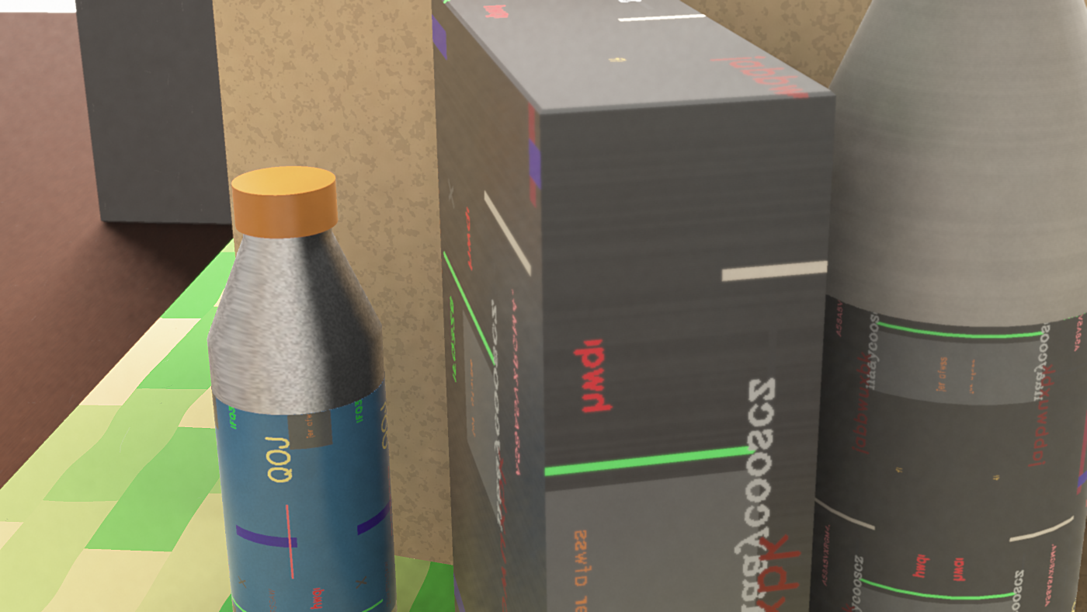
Prompt: Give me the depth of pixel (19, 450). Use centimeters. Number only.
Response: 215.2

Prompt: Determine the distance from the bottle at (300, 408) to pixel (925, 39). Use centimeters. Number only.
Response: 20.7

Prompt: Camera distance of the bottle at (300, 408)? Use centimeters. Number only.
Response: 45.8

Prompt: Tell me how much more distant pixel (837, 545) is than pixel (793, 422). Use centimeters. Number only.
Response: 5.5

Prompt: Check the photo: how much farther is pixel (438, 287) than pixel (793, 384)? Use centimeters. Number only.
Response: 18.2

Prompt: Is the separation between pixel (918, 220) and the camera under 60 cm?
Response: Yes

Prompt: Roughly how far is pixel (438, 287) from pixel (918, 220) in the actual scene? Use centimeters. Number only.
Response: 20.5

Prompt: distance from camera to pixel (925, 39)? Use centimeters. Number only.
Response: 35.6

